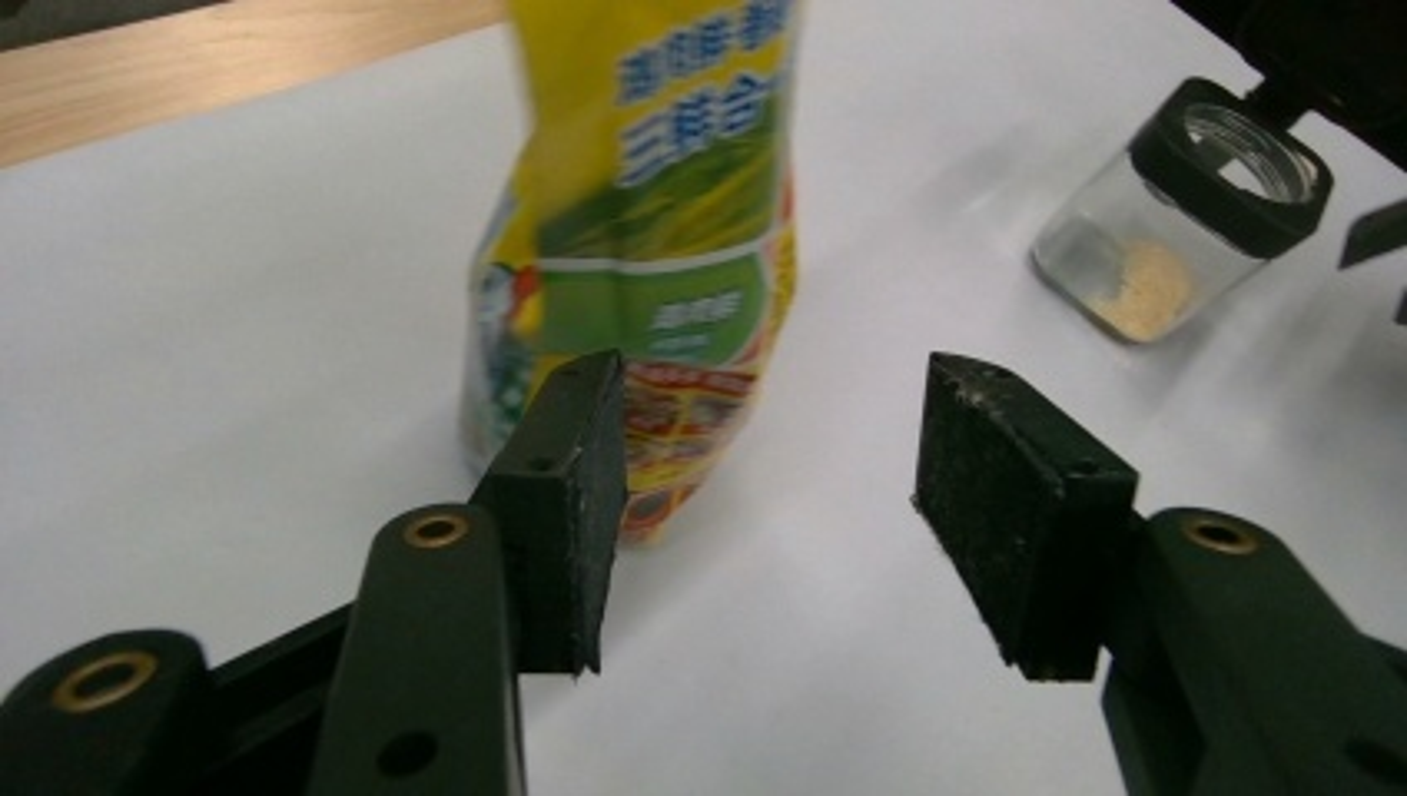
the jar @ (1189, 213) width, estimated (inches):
3
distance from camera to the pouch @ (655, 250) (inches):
5
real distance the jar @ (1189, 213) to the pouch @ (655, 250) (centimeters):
25
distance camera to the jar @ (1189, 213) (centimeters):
28
